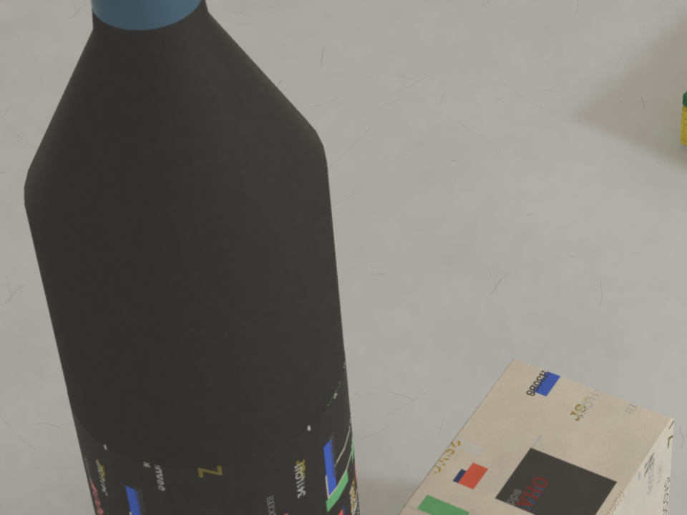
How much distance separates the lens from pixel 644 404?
815 mm

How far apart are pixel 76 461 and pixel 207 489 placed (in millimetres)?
219

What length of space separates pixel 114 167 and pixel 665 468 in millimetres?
270

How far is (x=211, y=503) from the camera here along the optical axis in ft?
1.996

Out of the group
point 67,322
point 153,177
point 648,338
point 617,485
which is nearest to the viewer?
point 153,177

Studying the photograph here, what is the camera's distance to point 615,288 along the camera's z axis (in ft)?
2.841

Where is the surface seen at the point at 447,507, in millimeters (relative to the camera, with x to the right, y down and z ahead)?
(36, 85, 682)

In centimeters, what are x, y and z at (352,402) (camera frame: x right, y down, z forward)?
(0.4, 6.0, 82.6)

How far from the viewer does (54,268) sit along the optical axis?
565 mm

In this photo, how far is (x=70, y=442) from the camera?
82.0 centimetres

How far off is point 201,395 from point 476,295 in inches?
12.15

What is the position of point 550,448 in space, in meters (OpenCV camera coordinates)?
(0.072, 0.067, 0.699)

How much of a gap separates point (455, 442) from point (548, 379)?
0.045 metres

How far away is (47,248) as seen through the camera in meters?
0.561

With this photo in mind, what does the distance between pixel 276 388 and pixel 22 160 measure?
0.403m

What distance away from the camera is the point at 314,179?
566 millimetres

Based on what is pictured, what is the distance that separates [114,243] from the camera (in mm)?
546

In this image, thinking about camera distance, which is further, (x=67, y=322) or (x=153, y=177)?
(x=67, y=322)

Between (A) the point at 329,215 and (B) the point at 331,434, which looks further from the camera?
(B) the point at 331,434

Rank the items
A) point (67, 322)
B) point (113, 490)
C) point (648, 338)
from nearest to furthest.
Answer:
point (67, 322) < point (113, 490) < point (648, 338)

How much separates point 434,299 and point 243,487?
0.276m

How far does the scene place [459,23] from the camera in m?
1.016

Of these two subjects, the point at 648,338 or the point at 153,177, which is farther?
the point at 648,338
